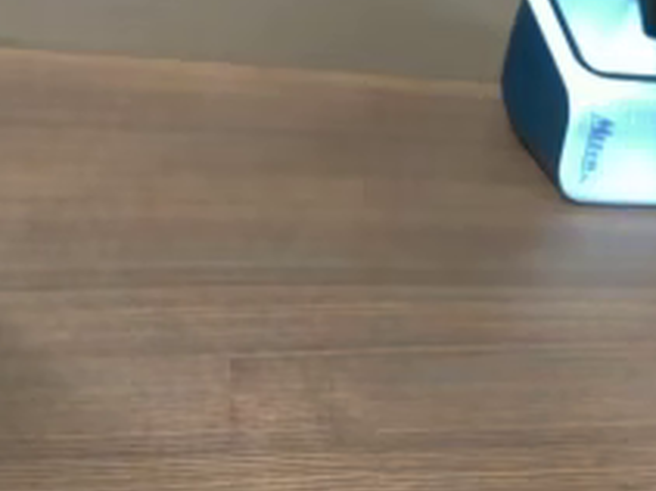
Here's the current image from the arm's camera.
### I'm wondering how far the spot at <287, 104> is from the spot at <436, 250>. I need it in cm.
around 15.6 cm

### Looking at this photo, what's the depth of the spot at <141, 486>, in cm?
around 32.0 cm

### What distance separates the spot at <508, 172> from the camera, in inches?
around 21.8 in

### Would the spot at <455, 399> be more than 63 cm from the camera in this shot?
no

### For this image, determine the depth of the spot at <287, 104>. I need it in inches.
around 22.8 in

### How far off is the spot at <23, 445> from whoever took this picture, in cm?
around 32.6 cm

